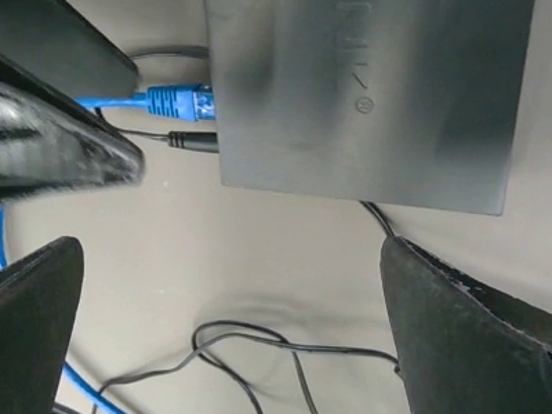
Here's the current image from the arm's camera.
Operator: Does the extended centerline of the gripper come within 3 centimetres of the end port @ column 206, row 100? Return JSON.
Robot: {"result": true}
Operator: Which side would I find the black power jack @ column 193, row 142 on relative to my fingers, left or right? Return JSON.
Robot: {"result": "left"}
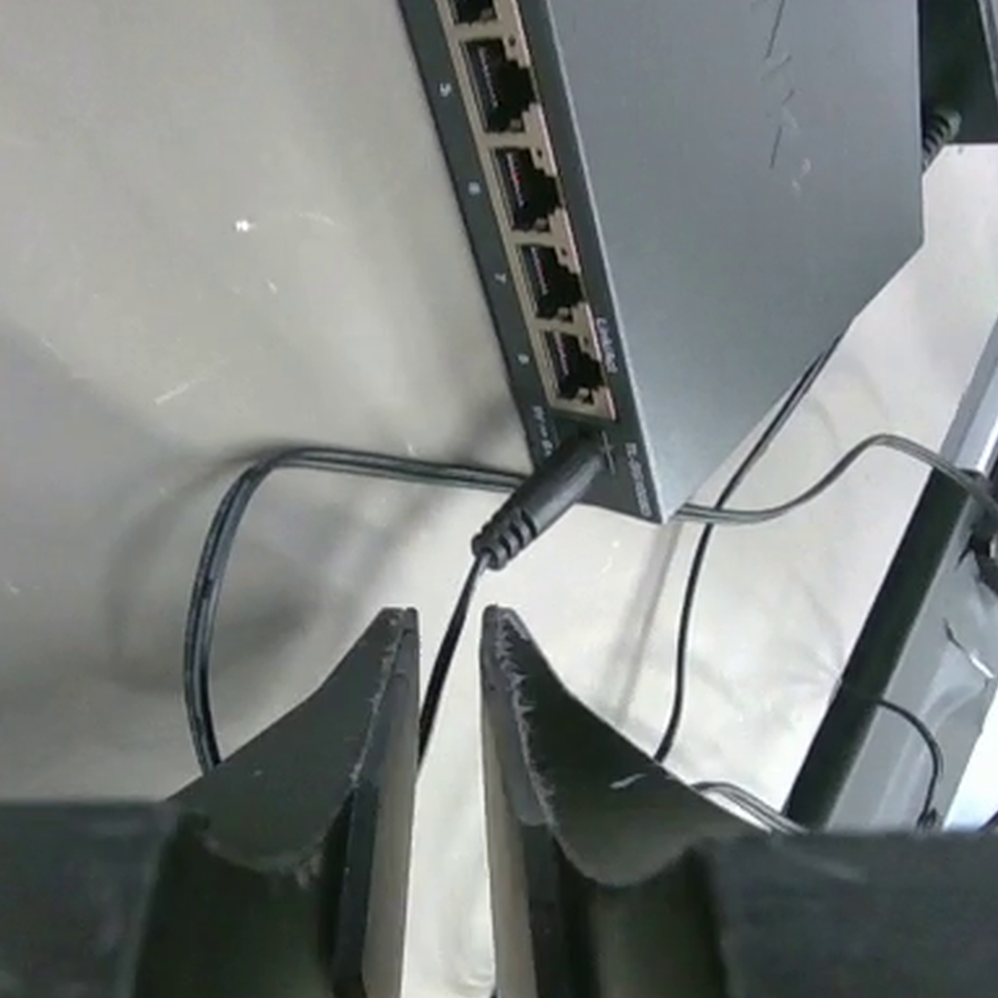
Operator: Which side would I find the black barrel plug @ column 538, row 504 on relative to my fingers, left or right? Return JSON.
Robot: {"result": "right"}
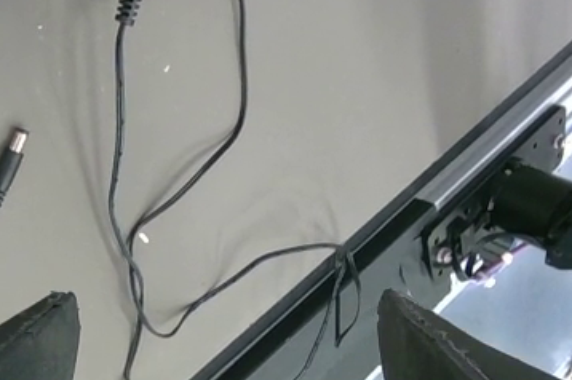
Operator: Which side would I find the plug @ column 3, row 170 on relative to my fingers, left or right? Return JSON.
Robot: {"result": "left"}
